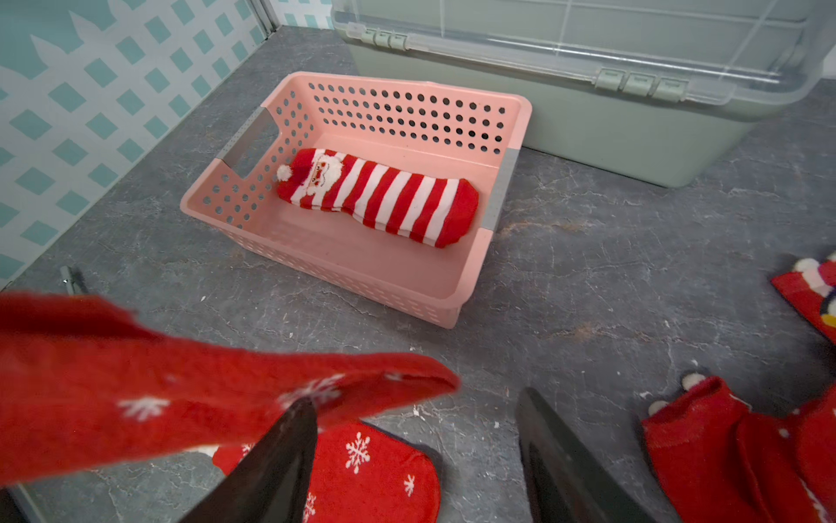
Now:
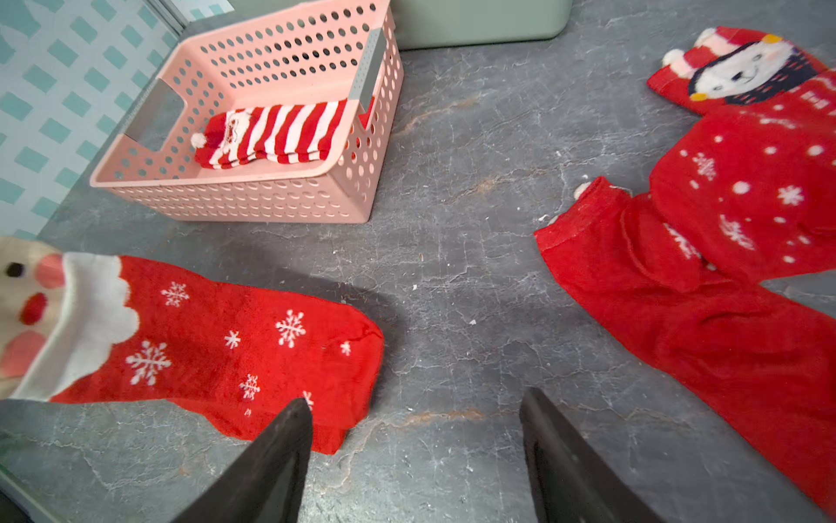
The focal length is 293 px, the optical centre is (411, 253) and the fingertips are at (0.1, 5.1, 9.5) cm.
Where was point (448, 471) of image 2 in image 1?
out of view
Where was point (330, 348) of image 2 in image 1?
[394, 483]
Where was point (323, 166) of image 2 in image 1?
[449, 300]
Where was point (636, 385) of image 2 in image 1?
out of view
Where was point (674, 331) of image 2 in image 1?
out of view
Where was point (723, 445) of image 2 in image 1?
out of view
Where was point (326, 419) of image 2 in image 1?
out of view
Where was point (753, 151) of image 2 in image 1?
out of view
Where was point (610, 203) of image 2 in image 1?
[726, 411]
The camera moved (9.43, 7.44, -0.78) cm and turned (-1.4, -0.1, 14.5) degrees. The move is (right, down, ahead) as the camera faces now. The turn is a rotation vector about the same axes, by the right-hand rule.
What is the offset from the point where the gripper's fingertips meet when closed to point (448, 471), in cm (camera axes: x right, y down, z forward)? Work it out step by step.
Match in image 1: out of view, so can't triangulate
Depth ≈ 18.6 cm
Right of the camera ≈ 2.4 cm
Down from the camera ≈ 13.0 cm
Offset = (right, down, depth) − fingertips = (2.4, 13.0, 18.6) − (0.1, 5.1, 9.5) = (2.3, 7.9, 9.1) cm
Is that point where the fingertips would close? no
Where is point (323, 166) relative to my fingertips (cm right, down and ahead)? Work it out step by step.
Match in image 1: (449, 300)
Lens distortion: small
Without the rotation = (449, 300) rotated by (1.4, 0.1, -14.5) degrees = (459, 282)
Shift in x = 459 − 323 = 136 px
Pixels from centre = 459 − 411 = 48 px
Depth = (focal length × move right − pixels from centre × move ahead) ÷ shift = (293 × 9.43 − 48 × (-0.78)) ÷ 136 = (2762.99 − (-37.44)) ÷ 136 = 2800.43 ÷ 136 = 20.6 cm
Right of the camera ≈ -6.2 cm
Down from the camera ≈ -5.7 cm
Offset = (right, down, depth) − fingertips = (-6.2, -5.7, 20.6) − (0.1, 5.1, 9.5) = (-6.3, -10.8, 11.1) cm
Is that point where the fingertips would close? no
